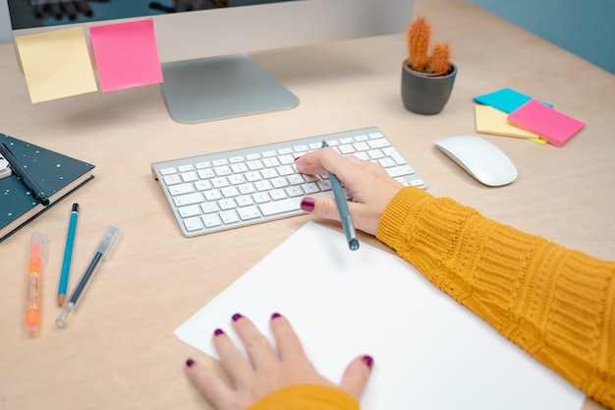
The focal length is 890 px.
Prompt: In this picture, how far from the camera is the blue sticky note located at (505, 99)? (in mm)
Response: Close to 1130 millimetres.

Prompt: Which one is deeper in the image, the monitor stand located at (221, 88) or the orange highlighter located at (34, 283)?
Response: The farther one is the monitor stand.

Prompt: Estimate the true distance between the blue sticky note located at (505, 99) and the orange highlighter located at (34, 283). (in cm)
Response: I'd say 63.3 centimetres.

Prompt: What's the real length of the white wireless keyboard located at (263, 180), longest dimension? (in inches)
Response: About 9.7 inches.

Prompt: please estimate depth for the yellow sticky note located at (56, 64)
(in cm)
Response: The depth is 96.4 centimetres.

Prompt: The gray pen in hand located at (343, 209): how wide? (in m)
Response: Roughly 0.008 metres.

